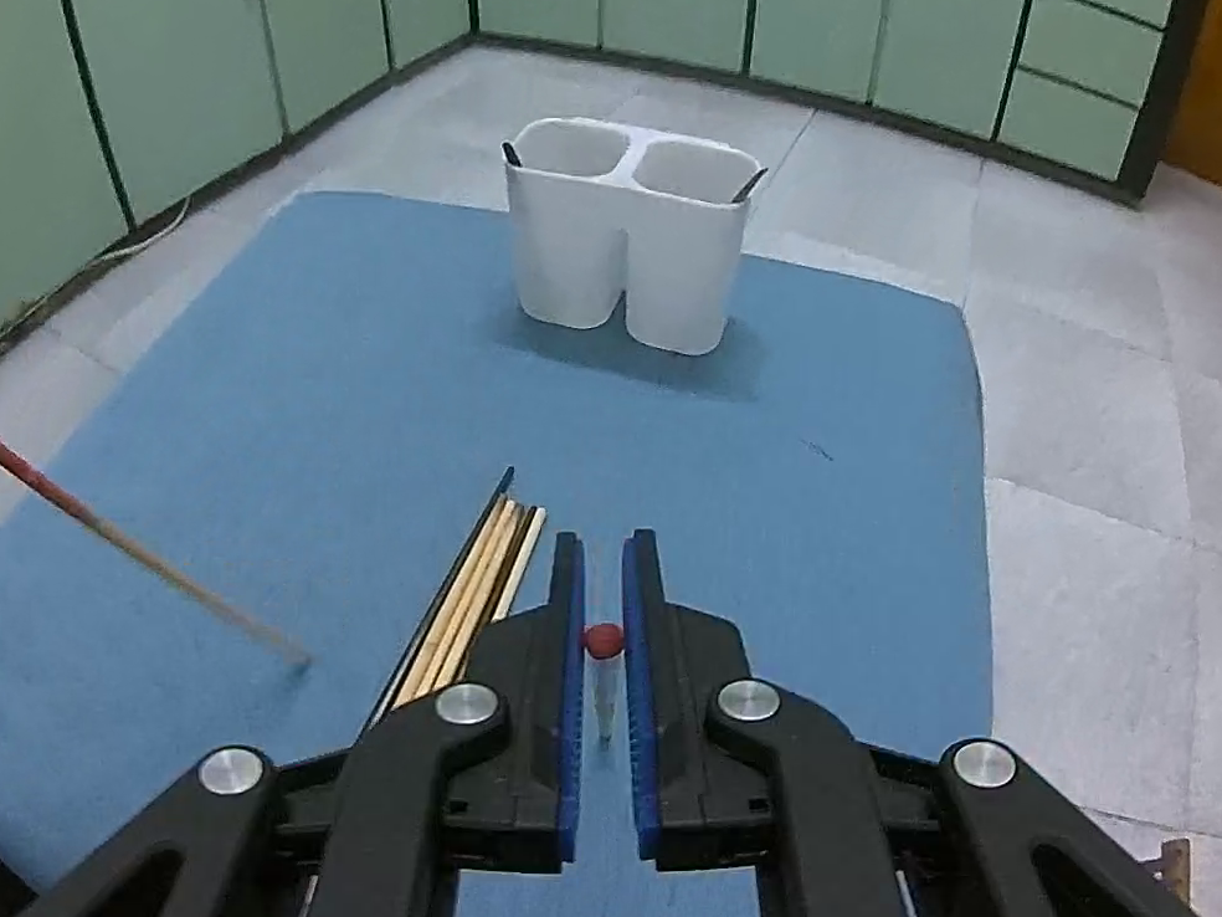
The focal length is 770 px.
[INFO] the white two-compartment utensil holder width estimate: 5.7 inches
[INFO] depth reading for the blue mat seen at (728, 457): 17.3 inches
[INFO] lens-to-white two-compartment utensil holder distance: 18.5 inches
